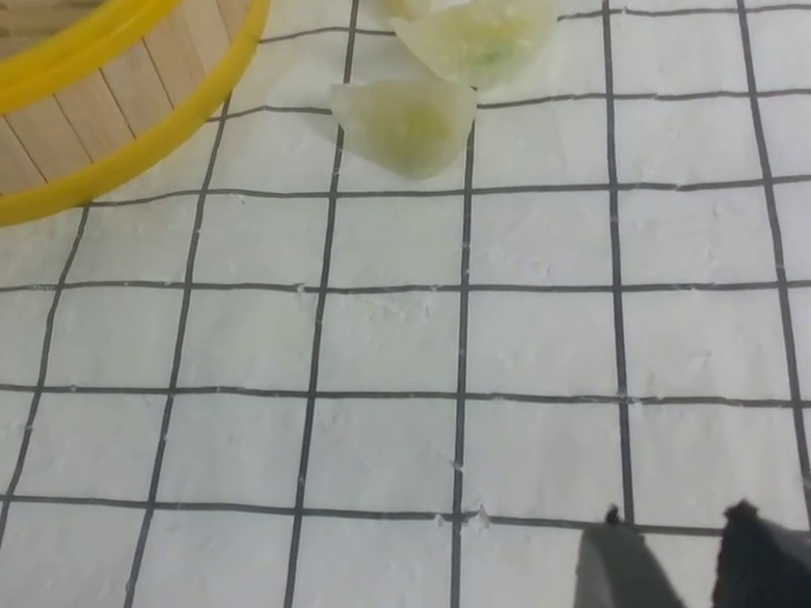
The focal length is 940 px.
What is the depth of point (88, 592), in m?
0.286
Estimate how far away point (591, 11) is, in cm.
35.7
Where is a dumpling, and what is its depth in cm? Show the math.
Location: (406, 118)
Opposite edges: (343, 129), (470, 129)
Span in the image = 470 - 343 = 127 px
Physical span ≈ 4.8 cm
Depth = focal length · physical span / span in the image = 940 · 4.8 / 127 = 35.5 cm
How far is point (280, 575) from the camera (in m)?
0.277
